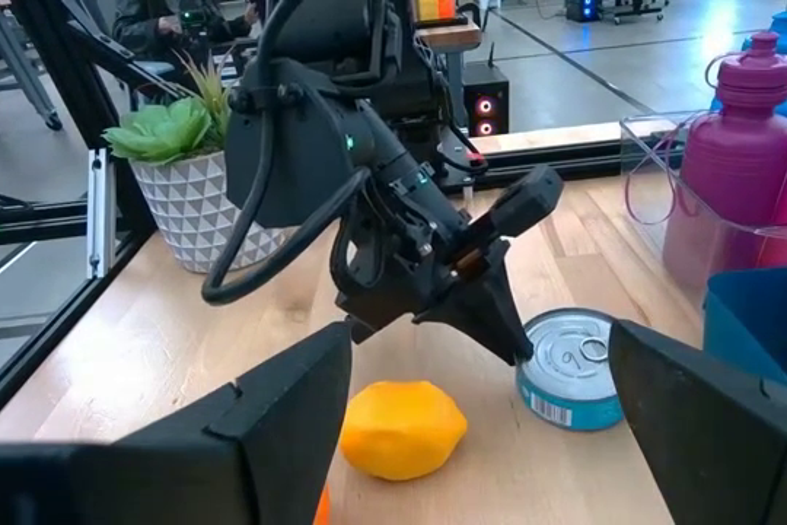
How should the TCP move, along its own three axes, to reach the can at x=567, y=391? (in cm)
right 7.0 / down 12.9 / forward 15.7
